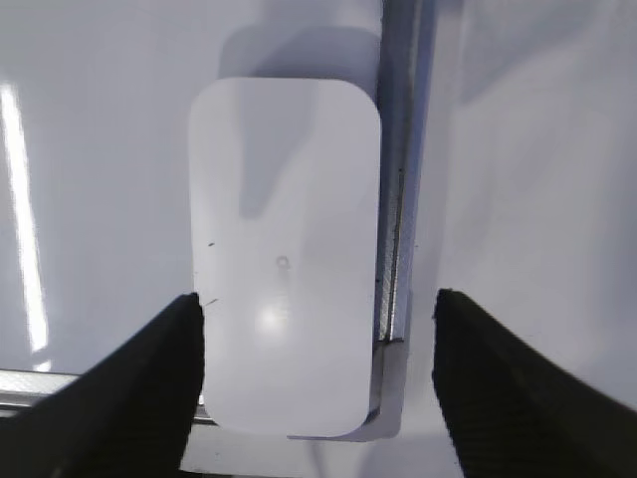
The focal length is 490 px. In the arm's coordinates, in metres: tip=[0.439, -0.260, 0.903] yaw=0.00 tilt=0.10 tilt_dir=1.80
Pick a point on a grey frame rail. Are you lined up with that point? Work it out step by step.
Grey frame rail: pixel (397, 199)
Going straight down, the gripper lands at: (316, 254)
Error right in the picture ≈ 0.031 m
Error up in the picture ≈ 0.011 m
Picture right, in the arm's axes = (cos(yaw), sin(yaw)) = (cos(0.00), sin(0.00)) = (1.000, 0.000)
Picture up, in the arm's axes = (-sin(yaw), cos(yaw)) = (0.000, 1.000)
Move = error right × picture right + error up × picture up = 0.031 × (1.000, 0.000) + 0.011 × (0.000, 1.000) = (0.031, 0.011) m
Goal = tip + move = (0.439, -0.260) + (0.031, 0.011) = (0.470, -0.249) m
Distance to move = √(0.031² + 0.011²) = 0.033 m
Lined up (within 0.02 m)? 0.033 ≥ 0.02, so no
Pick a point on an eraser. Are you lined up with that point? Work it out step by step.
Eraser: pixel (287, 255)
Going straight down, the gripper lands at: (316, 254)
Error right in the picture ≈ -0.010 m
Error up in the picture ≈ 0.000 m
Picture right, in the arm's axes = (cos(yaw), sin(yaw)) = (cos(0.00), sin(0.00)) = (1.000, 0.000)
Picture up, in the arm's axes = (-sin(yaw), cos(yaw)) = (0.000, 1.000)
Move = error right × picture right + error up × picture up = -0.010 × (1.000, 0.000) + 0.000 × (0.000, 1.000) = (-0.010, 0.000) m
Goal = tip + move = (0.439, -0.260) + (-0.010, 0.000) = (0.429, -0.260) m
Distance to move = √((-0.010)² + 0.000²) = 0.010 m
Lined up (within 0.02 m)? 0.010 < 0.02, so yes
